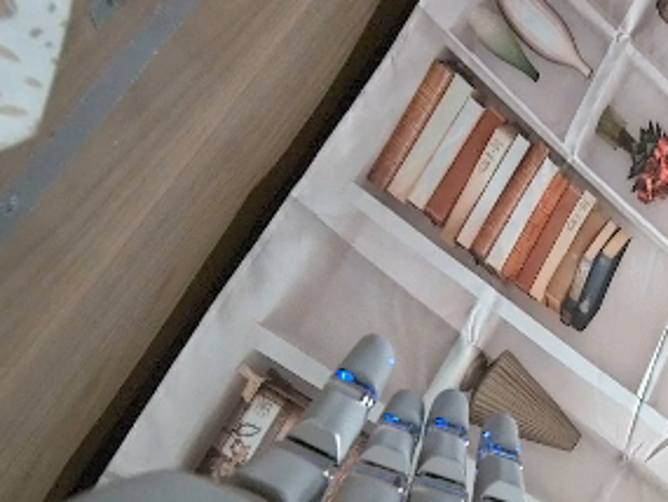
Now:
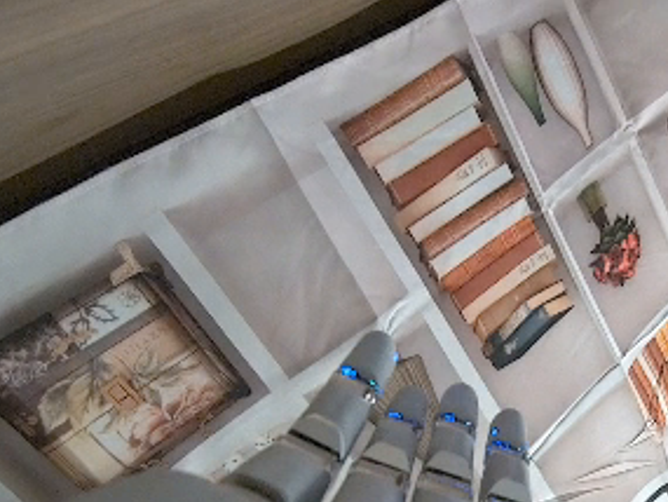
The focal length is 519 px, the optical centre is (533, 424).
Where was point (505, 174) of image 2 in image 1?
[521, 145]
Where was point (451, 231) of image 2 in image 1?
[493, 222]
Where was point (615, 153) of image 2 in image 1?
[616, 69]
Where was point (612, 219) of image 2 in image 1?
[637, 134]
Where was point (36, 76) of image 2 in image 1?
[139, 257]
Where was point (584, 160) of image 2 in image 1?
[590, 91]
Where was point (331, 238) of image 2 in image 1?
[396, 280]
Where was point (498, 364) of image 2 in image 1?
[580, 326]
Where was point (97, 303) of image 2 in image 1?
[242, 423]
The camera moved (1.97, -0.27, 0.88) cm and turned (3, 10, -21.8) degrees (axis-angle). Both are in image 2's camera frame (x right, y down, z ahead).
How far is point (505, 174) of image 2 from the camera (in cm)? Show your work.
Match in image 1: (521, 145)
Lens distortion: small, but non-square pixels can throw off triangulation
Depth by eye ≈ 53.3 cm
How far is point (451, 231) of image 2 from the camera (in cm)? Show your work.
Match in image 1: (493, 222)
Lens distortion: small, but non-square pixels can throw off triangulation
Depth by eye ≈ 51.4 cm
